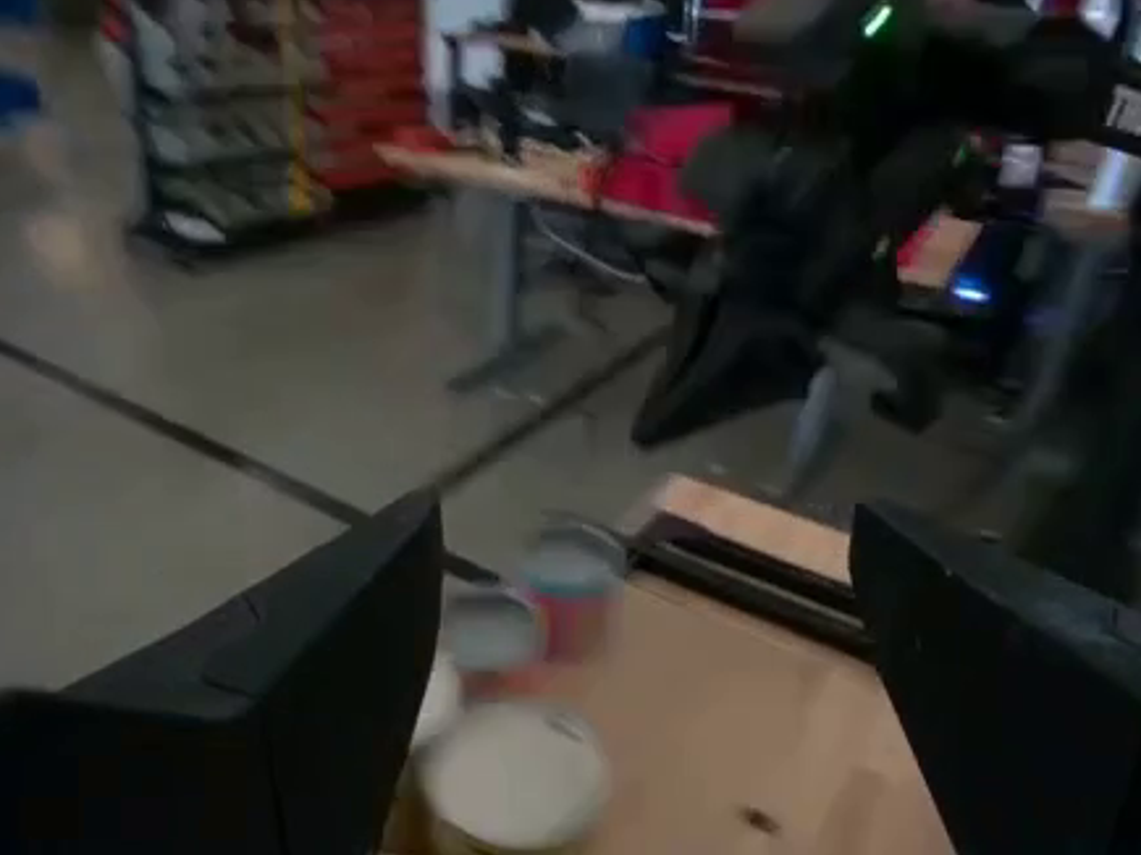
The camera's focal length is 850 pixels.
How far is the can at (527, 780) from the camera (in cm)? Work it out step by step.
Physical size ~ 6.8 cm
Edges: (423, 780), (607, 780)
Apparent size = 607 - 423 = 184 px
Depth = focal length * physical size / apparent size = 850 * 6.8 / 184 = 31.4 cm
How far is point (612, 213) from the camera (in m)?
2.558
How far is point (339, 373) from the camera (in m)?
3.047
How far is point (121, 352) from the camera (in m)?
3.018
